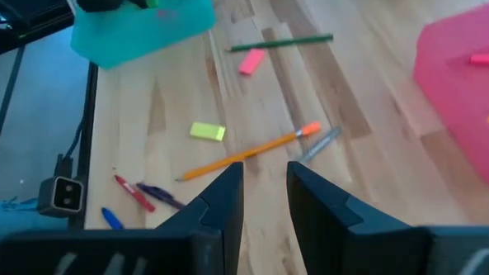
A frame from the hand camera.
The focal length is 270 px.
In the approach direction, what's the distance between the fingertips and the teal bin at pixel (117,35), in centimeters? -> 38.6 cm
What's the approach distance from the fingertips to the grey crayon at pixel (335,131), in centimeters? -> 21.4 cm
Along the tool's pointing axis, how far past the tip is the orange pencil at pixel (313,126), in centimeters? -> 22.5 cm
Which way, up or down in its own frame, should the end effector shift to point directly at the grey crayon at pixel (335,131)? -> down
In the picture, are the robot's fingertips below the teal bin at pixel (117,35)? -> yes
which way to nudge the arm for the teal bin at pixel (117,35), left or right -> left
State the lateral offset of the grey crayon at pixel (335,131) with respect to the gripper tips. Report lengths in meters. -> right by 0.104 m
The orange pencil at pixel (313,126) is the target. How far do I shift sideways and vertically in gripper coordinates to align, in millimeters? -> right by 79 mm, down by 63 mm
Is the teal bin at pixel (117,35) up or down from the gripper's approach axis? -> up
